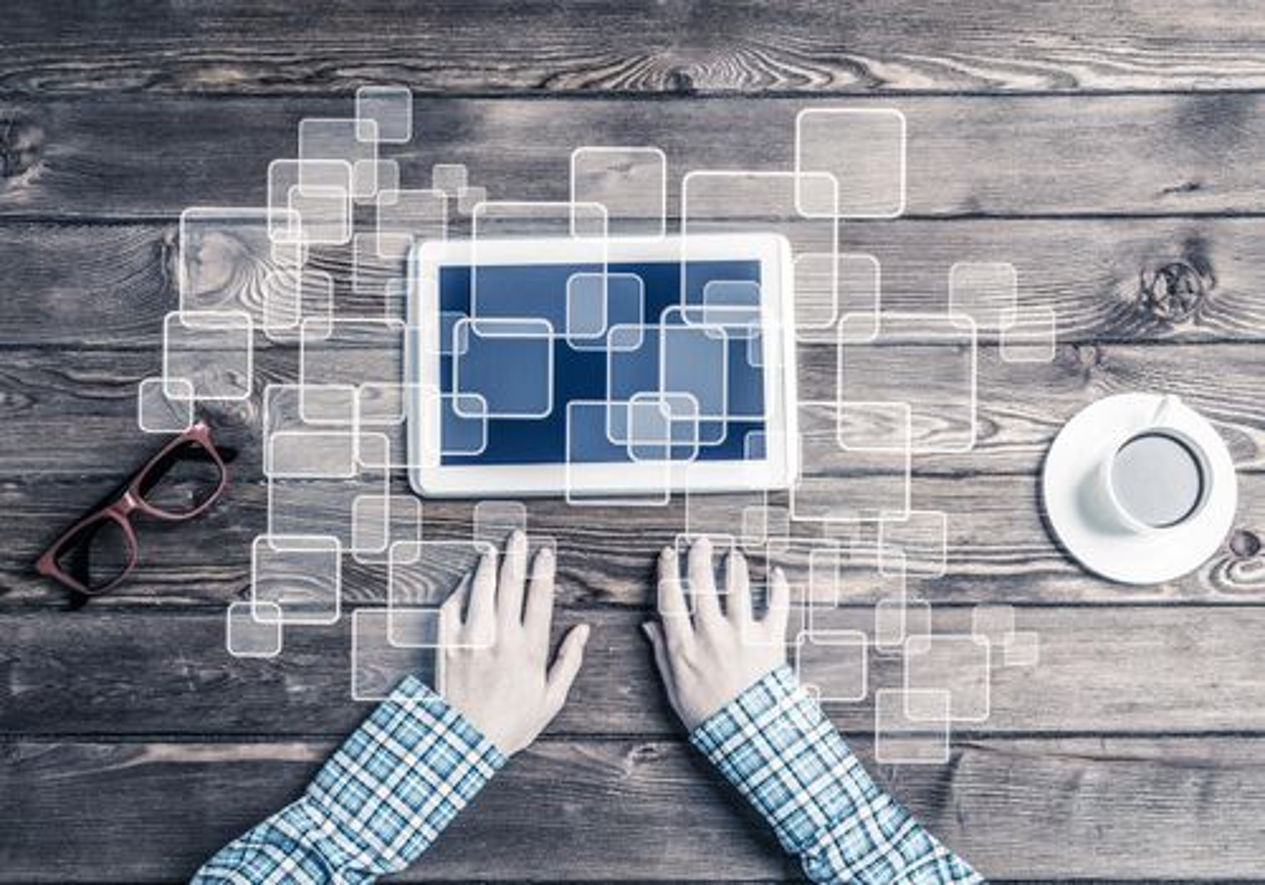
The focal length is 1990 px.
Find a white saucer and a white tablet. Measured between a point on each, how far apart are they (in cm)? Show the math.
White saucer: pixel (1119, 542), depth ≈ 131.1 cm
White tablet: pixel (603, 367), depth ≈ 128.7 cm
Gap across the image ≈ 35.8 cm
Depth gap = 131.1 - 128.7 = 2.4 cm
Total distance = √(gap across the image² + depth gap²) = √(35.8² + 2.4²) = 35.9 cm
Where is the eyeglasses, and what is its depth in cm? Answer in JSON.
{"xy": [140, 494], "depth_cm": 131.6}
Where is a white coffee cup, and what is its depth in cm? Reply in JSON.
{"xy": [1149, 476], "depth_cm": 127.5}
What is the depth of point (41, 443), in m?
1.338
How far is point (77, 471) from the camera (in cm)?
133.6
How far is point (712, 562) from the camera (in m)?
1.330
